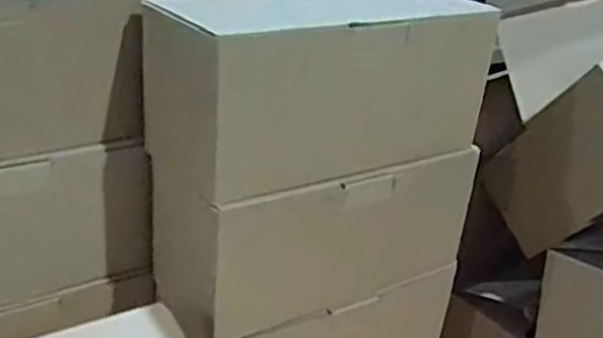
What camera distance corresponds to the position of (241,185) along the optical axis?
39.0 cm

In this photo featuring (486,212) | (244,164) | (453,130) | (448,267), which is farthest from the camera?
(486,212)

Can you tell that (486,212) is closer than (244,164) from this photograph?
No

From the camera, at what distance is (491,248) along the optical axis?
26.93 inches

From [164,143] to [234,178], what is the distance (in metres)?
0.07

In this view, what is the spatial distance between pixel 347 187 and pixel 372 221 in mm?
40

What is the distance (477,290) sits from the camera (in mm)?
667

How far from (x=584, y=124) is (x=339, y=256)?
220 mm

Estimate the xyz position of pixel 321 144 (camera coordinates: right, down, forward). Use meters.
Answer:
(0.012, -0.014, 0.413)

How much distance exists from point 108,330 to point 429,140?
231 millimetres

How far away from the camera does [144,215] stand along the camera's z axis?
1.541ft

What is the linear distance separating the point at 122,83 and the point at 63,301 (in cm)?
15.0

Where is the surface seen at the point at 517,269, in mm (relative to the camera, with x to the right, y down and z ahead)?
(207, 97, 670)

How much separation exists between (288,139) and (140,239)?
14.3cm

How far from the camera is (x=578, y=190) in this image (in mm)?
558

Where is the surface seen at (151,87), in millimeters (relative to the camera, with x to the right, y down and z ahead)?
(-92, -49, 430)

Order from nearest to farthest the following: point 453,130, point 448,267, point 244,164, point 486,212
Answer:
point 244,164 < point 453,130 < point 448,267 < point 486,212

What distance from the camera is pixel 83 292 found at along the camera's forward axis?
0.47 metres

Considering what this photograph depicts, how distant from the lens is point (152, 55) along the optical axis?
41.9cm

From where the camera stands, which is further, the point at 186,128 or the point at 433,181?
the point at 433,181

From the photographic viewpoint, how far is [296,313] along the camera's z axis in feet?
1.49

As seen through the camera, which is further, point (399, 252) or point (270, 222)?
point (399, 252)

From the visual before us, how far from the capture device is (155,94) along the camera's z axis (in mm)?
430
